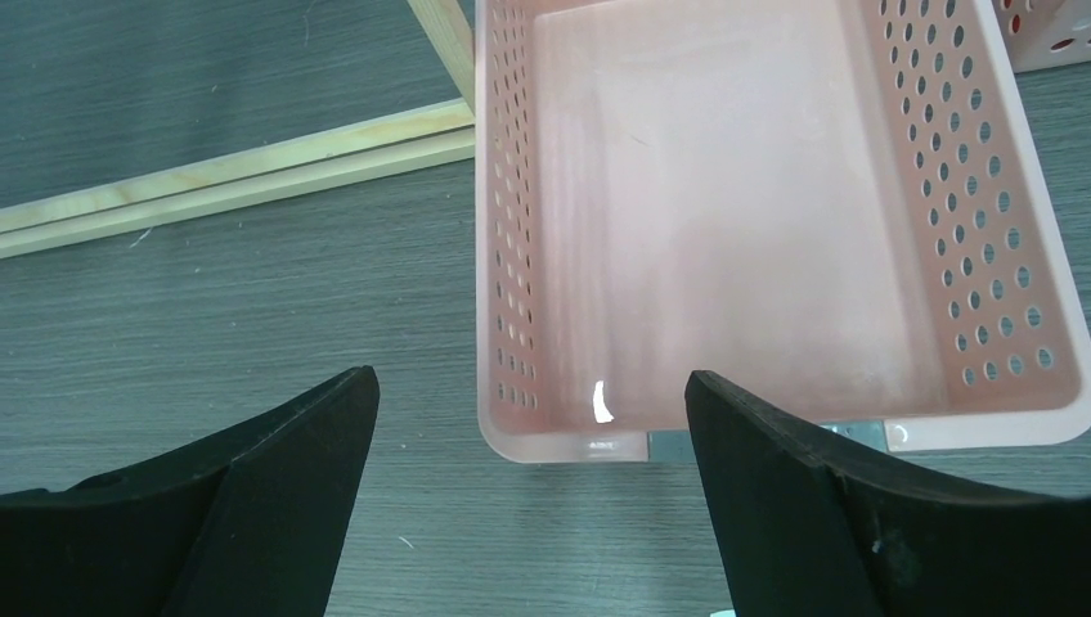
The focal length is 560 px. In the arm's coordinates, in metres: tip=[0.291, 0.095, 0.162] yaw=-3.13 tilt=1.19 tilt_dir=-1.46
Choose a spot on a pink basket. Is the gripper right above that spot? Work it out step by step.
Pink basket: pixel (767, 212)
Spot straight below the gripper: (604, 434)
Error right in the picture ≈ 0.092 m
Error up in the picture ≈ 0.113 m
Picture right, in the arm's axes = (cos(yaw), sin(yaw)) = (cos(-3.13), sin(-3.13)) = (-1.000, -0.012)
Picture up, in the arm's axes = (-sin(yaw), cos(yaw)) = (0.012, -1.000)
Move = error right × picture right + error up × picture up = 0.092 × (-1.000, -0.012) + 0.113 × (0.012, -1.000) = (-0.091, -0.114) m
Target = tip + move = (0.291, 0.095) + (-0.091, -0.114) = (0.200, -0.019) m
Length of the move = √((-0.091)² + (-0.114)²) = 0.146 m
Lined up (within 0.02 m)? 0.146 ≥ 0.02, so no
